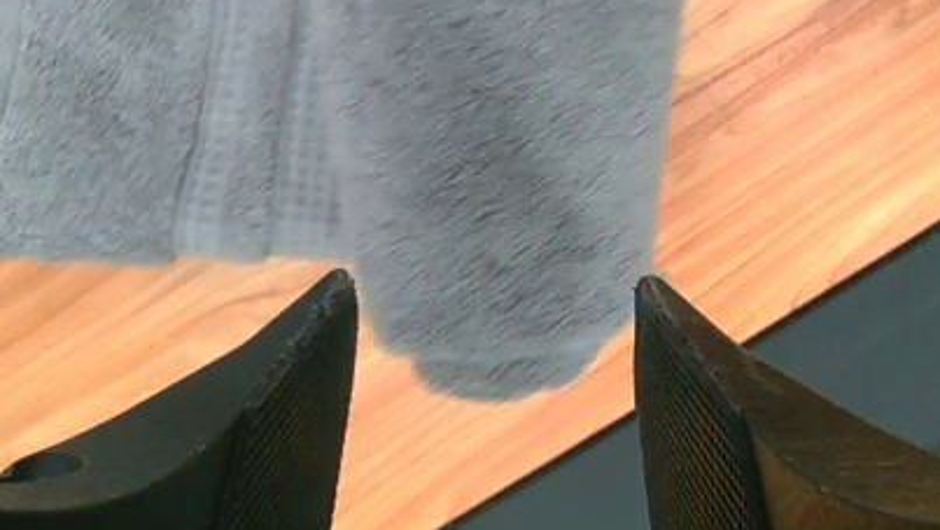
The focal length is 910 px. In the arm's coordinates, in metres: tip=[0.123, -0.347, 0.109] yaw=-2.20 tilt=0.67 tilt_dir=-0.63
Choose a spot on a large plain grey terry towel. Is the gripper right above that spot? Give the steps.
Large plain grey terry towel: pixel (239, 31)
Where the gripper would land: (495, 255)
Offset right in the image: about -0.063 m
Offset up in the image: about 0.042 m
Image right, in the arm's axes = (cos(yaw), sin(yaw)) = (cos(-2.20), sin(-2.20)) = (-0.589, -0.808)
Image up, in the arm's axes = (-sin(yaw), cos(yaw)) = (0.808, -0.589)
Move = offset right * image right + offset up * image up = -0.063 * (-0.589, -0.808) + 0.042 * (0.808, -0.589) = (0.071, 0.026) m
Target = tip + move = (0.123, -0.347) + (0.071, 0.026) = (0.194, -0.321) m
Length of the move = sqrt(0.071^2 + 0.026^2) = 0.076 m
Lined up (within 0.02 m)? 0.076 >= 0.02, so no
